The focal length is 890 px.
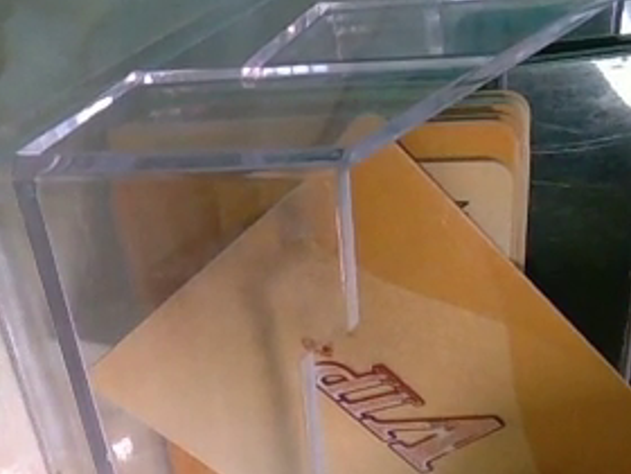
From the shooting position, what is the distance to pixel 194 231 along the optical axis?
0.116 m

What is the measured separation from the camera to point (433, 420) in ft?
0.433

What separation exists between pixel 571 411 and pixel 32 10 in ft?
0.306

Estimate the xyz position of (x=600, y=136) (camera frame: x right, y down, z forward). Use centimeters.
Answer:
(4.3, -1.5, 14.6)

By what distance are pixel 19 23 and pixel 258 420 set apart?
6.5 centimetres

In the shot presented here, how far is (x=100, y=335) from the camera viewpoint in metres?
0.126

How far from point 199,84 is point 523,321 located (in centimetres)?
5.7

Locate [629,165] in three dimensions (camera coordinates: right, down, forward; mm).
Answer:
(48, -11, 148)

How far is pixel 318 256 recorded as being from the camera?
0.114m

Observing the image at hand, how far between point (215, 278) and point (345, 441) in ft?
0.112

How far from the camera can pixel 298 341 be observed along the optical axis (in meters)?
0.121

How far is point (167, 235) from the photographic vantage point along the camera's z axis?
116 millimetres

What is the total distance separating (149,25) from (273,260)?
4.6cm

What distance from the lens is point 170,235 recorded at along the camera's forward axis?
0.116 metres

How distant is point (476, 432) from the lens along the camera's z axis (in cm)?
13.3

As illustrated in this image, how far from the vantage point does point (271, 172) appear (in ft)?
0.372

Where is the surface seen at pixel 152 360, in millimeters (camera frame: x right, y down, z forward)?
(-24, 18, 127)
